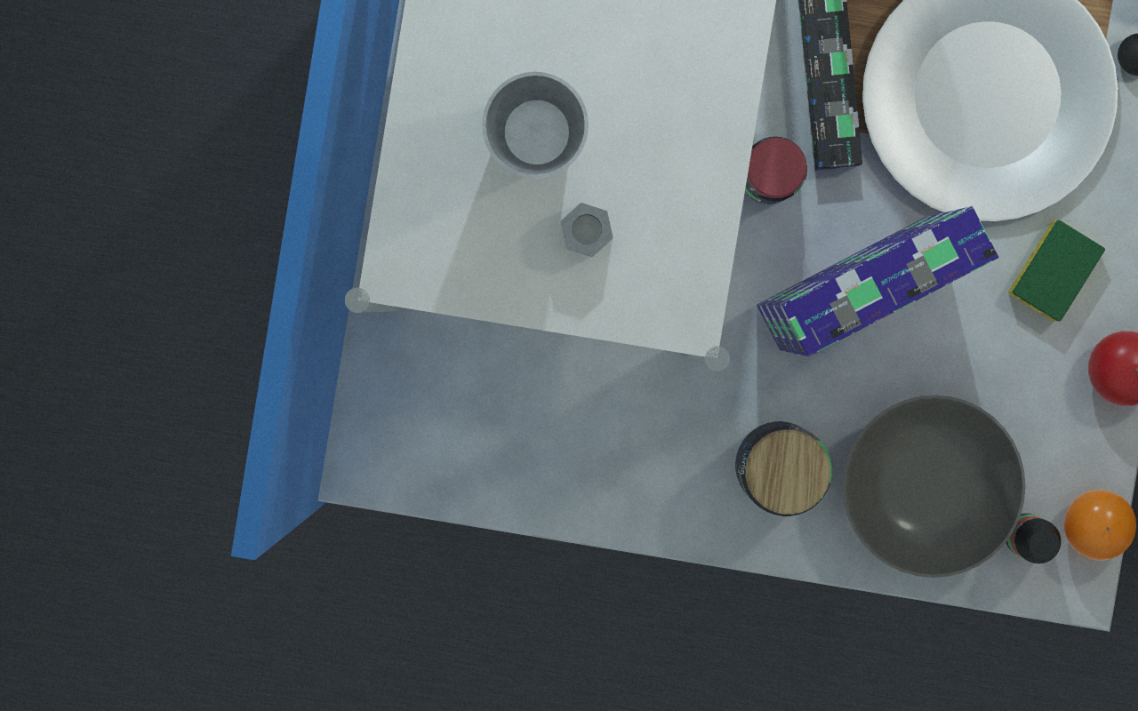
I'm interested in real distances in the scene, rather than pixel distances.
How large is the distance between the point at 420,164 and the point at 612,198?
15.8 cm

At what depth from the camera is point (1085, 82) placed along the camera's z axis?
232.6 cm

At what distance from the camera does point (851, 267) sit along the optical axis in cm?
207.0

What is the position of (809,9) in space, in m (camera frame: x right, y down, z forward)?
(0.240, -0.346, 2.300)

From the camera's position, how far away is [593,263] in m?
1.86

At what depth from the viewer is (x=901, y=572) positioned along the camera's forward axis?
234.9 centimetres

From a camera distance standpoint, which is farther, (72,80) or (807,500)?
(72,80)

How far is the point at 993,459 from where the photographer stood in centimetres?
232.4

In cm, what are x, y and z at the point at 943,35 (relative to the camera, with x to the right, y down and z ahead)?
(38.0, -32.4, 233.2)

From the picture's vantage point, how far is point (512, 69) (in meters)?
1.86

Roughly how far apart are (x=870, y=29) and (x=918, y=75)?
0.07 metres

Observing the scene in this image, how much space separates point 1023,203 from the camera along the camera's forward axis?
91.53 inches

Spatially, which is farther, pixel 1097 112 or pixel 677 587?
pixel 677 587

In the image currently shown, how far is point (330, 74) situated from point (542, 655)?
138.0 cm

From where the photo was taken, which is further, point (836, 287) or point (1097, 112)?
point (1097, 112)

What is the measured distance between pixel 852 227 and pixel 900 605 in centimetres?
90.5

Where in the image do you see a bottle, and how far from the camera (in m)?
(1035, 539), 2.256 m

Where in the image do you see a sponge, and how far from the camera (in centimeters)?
(1056,270), 231.2 centimeters

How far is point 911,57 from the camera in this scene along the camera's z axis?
2329 mm
